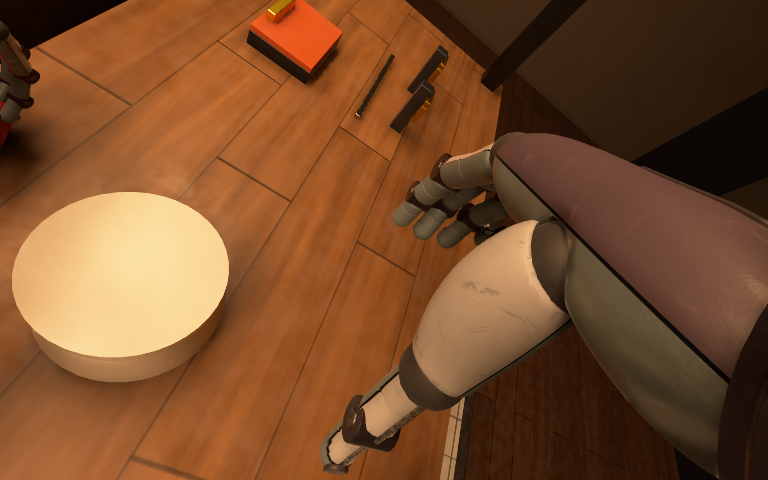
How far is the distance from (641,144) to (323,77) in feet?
13.484

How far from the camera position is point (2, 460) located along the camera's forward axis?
0.287m

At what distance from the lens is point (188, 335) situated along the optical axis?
0.993 feet

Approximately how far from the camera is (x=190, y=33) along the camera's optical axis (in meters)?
0.559

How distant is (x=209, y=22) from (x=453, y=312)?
2.324 feet

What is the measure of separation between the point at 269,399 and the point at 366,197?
0.348 m

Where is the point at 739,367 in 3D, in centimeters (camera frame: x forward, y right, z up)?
(4.5, 4.6, -1.7)

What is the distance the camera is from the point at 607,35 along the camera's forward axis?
297.1cm

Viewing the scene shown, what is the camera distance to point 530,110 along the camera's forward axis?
3209 millimetres

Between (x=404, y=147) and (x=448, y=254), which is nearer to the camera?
(x=448, y=254)

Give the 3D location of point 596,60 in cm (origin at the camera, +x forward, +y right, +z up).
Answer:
(313.6, 193.3, 163.3)

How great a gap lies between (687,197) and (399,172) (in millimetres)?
627

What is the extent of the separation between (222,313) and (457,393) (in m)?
0.375

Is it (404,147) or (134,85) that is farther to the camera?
(404,147)

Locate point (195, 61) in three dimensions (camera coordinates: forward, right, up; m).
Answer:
(0.543, -0.297, 0.281)

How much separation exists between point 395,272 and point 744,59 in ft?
13.173

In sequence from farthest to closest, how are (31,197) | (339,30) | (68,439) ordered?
1. (339,30)
2. (31,197)
3. (68,439)

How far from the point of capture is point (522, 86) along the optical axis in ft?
10.965

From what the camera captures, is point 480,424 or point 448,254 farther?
point 480,424

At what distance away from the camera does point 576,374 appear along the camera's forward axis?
201.7cm

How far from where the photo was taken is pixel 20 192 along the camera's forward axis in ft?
1.197

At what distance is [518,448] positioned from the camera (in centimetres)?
159.5

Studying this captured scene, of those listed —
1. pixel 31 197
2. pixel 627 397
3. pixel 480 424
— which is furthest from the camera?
pixel 480 424
